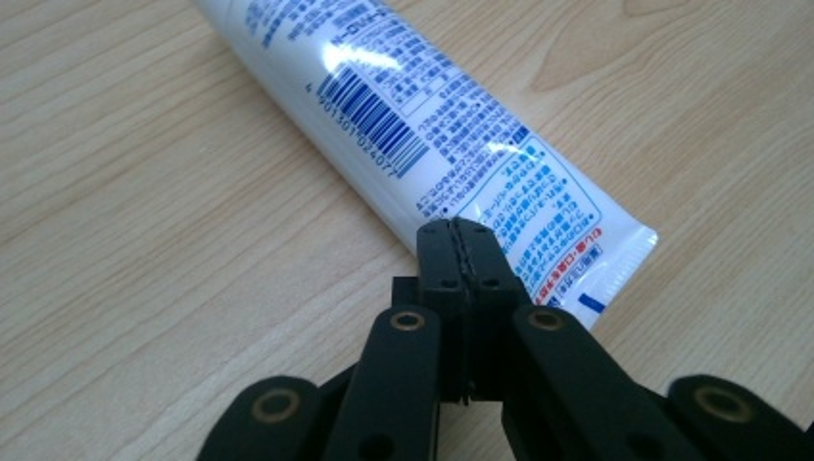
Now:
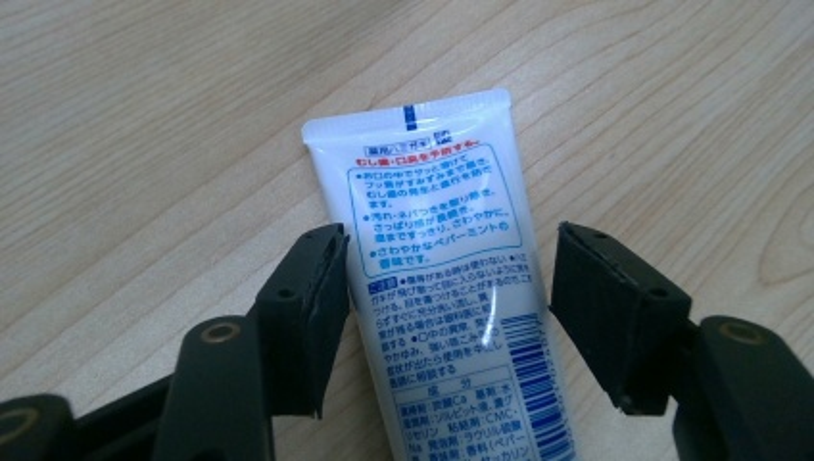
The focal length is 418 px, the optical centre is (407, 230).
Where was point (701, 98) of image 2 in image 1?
out of view
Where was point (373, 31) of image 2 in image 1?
out of view
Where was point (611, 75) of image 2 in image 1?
out of view
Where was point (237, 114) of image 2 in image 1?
out of view
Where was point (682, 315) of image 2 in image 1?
on the gripper
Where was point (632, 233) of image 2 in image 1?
out of view
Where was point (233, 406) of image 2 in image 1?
on the gripper
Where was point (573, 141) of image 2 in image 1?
out of view
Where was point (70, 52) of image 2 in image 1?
out of view
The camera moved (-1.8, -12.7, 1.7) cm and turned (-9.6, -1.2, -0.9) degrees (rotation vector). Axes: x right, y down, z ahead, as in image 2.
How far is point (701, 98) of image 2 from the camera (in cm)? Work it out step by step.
In image 1: out of view, so can't triangulate
Depth ≈ 13.8 cm
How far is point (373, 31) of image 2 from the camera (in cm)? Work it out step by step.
In image 1: out of view, so can't triangulate
Depth ≈ 13.4 cm
